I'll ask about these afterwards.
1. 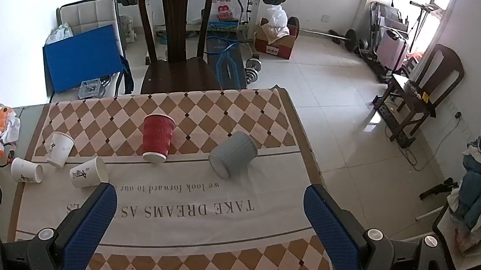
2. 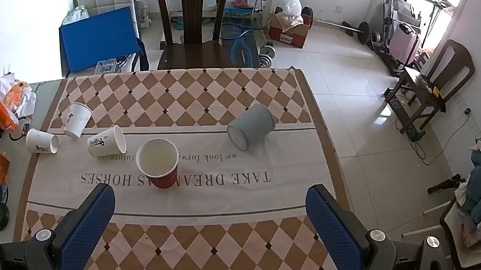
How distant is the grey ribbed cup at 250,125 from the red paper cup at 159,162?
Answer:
23.4 centimetres
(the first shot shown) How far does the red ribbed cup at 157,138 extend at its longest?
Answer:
13.1 centimetres
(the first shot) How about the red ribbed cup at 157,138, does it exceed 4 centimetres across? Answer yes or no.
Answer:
yes
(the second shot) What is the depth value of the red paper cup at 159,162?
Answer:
48.3 centimetres
